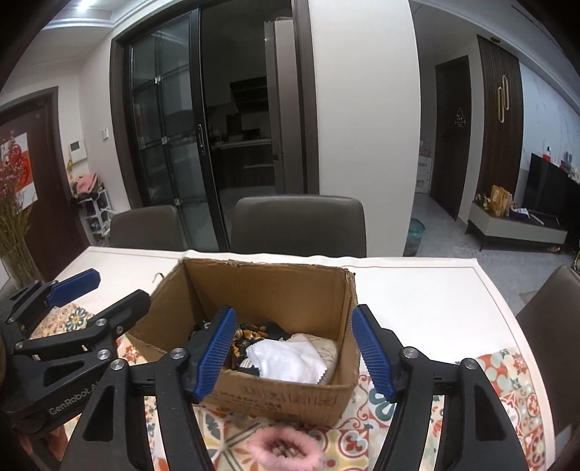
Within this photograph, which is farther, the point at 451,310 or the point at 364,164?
the point at 364,164

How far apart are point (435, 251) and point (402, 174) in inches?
38.55

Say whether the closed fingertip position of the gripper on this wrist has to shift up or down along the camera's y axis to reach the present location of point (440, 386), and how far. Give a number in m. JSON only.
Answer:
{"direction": "down", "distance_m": 0.017}

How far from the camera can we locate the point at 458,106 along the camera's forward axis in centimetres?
174.4

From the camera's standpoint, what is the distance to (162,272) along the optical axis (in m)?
0.51

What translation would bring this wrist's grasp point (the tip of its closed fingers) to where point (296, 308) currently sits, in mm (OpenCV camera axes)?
(3, 43, 165)

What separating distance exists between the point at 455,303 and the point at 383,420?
28.1 cm

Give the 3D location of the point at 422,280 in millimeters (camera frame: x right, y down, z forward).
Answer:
(282, 67, 430)

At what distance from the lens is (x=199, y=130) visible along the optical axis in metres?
1.21

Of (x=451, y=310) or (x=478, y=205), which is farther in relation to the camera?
(x=478, y=205)

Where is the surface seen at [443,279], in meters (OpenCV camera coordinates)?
(0.339, 0.068, 0.423)

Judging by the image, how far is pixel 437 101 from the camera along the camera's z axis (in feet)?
7.18

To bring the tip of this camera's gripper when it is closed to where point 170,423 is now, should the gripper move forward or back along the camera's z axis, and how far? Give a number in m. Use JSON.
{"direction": "back", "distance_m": 0.086}

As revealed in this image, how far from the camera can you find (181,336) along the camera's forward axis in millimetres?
271

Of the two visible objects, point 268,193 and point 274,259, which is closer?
point 274,259

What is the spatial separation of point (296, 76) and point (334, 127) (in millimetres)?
424

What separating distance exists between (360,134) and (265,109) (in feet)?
7.89

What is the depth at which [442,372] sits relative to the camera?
65 millimetres

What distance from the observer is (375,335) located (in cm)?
8.8

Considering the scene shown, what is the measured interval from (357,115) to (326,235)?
830 millimetres

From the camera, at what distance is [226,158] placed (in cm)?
307.6

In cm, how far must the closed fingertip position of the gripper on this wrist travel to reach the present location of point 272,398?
9.7

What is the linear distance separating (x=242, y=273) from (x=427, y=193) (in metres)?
3.55

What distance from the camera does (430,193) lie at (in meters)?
2.88

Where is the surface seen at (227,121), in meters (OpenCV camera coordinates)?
(-1.027, -1.991, 2.958)

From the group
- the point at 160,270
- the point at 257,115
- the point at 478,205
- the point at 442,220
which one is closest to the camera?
the point at 160,270

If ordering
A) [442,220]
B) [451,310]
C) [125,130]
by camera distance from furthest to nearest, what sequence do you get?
[442,220] > [125,130] > [451,310]
